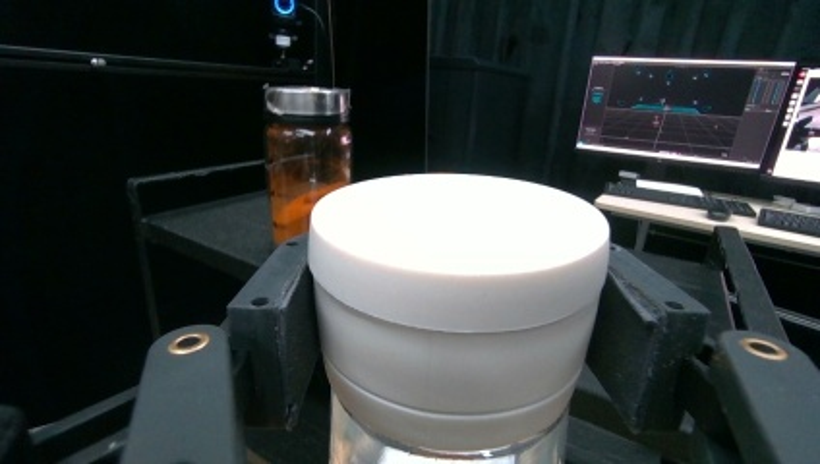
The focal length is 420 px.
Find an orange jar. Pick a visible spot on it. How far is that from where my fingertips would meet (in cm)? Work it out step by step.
Where the fingertips would meet: pixel (442, 256), depth ≈ 11.2 cm
Orange jar: pixel (308, 159), depth ≈ 26.5 cm
Ahead = object depth − fingertip depth = 26.5 − 11.2 = 15.3 cm
Right of the fingertips ≈ -7.2 cm
Down from the fingertips ≈ -5.2 cm
Distance = √(ahead² + right² + down²) = √(15.3² + (-7.2)² + (-5.2)²) = 17.7 cm
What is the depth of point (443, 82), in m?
1.69
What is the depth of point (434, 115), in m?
1.74
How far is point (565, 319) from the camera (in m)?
0.07
